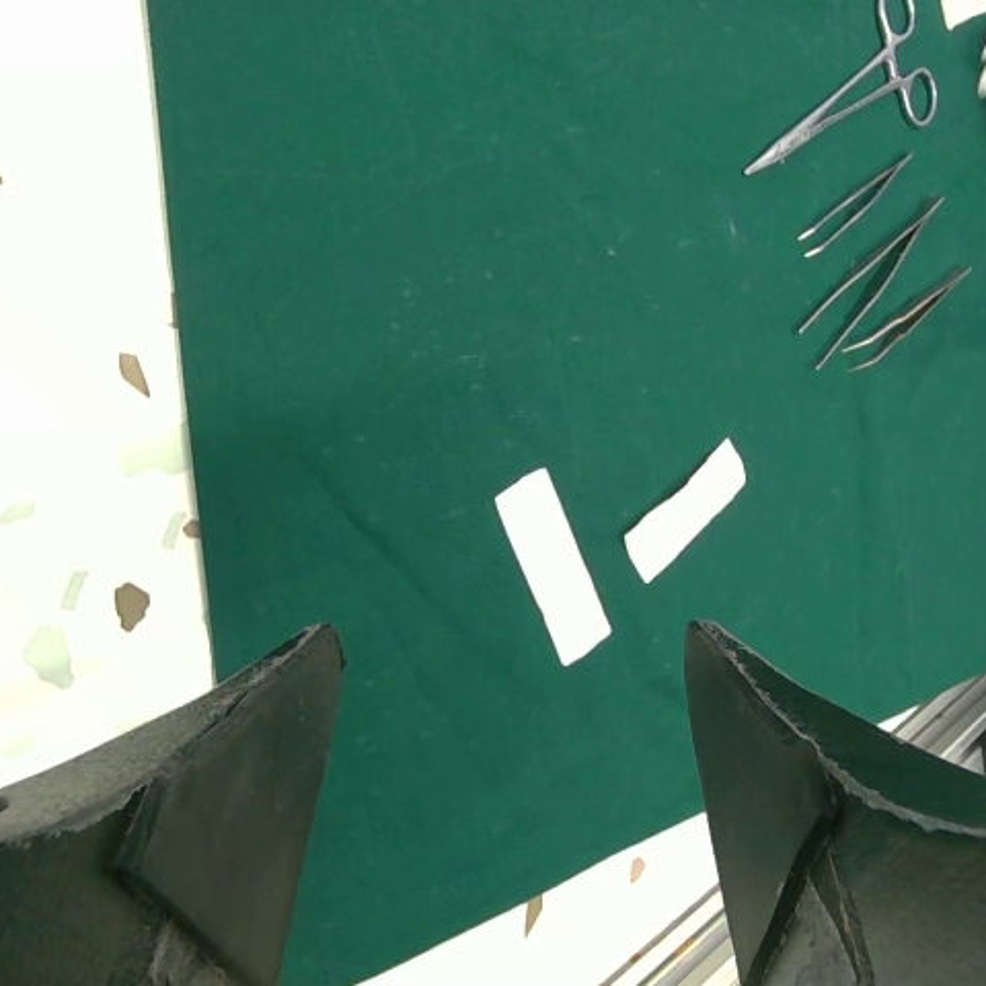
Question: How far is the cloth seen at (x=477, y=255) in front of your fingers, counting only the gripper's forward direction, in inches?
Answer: 6.0 inches

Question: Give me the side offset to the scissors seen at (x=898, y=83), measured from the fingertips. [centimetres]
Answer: right 18.0 centimetres

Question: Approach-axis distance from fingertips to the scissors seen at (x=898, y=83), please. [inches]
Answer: 13.2 inches

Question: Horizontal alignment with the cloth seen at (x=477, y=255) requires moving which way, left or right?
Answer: left

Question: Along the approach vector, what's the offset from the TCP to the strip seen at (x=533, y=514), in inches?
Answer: 4.0 inches

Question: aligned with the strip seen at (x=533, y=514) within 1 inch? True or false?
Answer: false

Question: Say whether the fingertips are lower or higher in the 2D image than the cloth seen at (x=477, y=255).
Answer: lower

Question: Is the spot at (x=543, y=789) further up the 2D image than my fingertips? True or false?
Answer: false

